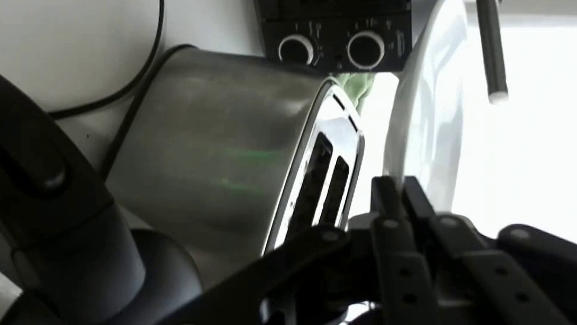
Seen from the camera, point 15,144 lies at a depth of sixteen centimetres.
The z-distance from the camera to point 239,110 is thirty-eight centimetres.
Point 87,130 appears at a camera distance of thirty-eight centimetres.
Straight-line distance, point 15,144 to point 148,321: nine centimetres.
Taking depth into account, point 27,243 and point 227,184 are twenty centimetres apart.
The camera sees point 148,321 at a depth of twenty centimetres.
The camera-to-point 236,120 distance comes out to thirty-seven centimetres.
